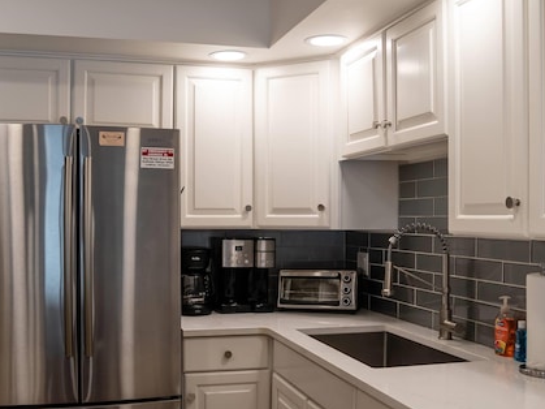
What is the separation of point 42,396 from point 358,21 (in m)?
1.92

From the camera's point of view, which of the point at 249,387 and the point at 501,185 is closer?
the point at 501,185

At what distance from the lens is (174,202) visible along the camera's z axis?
2466 millimetres

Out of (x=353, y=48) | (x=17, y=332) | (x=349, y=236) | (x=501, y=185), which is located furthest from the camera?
(x=349, y=236)

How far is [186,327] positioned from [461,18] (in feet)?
5.36

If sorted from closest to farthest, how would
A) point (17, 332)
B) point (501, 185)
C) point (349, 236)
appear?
point (501, 185), point (17, 332), point (349, 236)

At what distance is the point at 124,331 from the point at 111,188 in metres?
0.58

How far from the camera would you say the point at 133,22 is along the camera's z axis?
8.65ft

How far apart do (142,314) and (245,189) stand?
0.86 m

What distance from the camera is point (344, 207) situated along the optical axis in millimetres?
2897

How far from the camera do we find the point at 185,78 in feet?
9.61

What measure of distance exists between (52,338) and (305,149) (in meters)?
1.42

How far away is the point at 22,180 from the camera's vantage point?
7.58 ft

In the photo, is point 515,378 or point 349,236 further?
point 349,236

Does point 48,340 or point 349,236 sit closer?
point 48,340

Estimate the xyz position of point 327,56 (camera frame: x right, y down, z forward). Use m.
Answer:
(0.26, -0.70, 2.90)

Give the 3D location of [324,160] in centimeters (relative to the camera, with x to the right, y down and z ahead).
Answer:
(25, -21, 291)

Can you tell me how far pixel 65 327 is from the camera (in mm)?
2309

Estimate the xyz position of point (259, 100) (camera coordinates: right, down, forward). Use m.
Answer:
(-0.07, -0.50, 2.98)

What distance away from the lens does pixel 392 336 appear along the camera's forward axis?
8.51 feet

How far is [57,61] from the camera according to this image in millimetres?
2753

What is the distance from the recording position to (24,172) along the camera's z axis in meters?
2.31

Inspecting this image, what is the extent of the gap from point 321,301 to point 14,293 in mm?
1429
